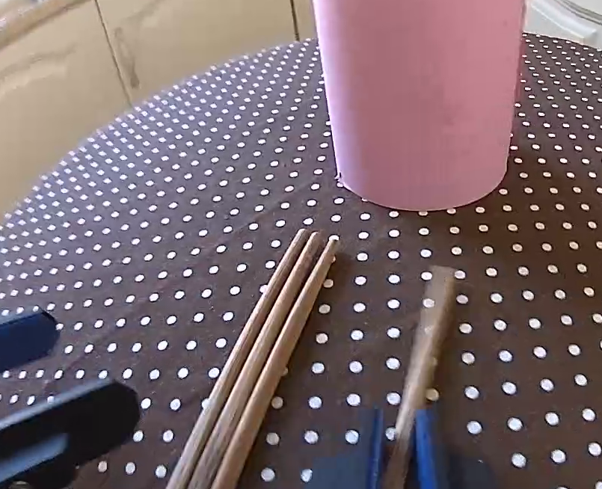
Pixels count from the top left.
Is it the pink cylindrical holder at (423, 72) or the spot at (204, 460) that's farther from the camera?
pink cylindrical holder at (423, 72)
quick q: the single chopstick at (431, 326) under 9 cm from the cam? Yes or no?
no
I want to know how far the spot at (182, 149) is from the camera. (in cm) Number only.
26.8
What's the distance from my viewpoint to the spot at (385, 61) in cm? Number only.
14.9
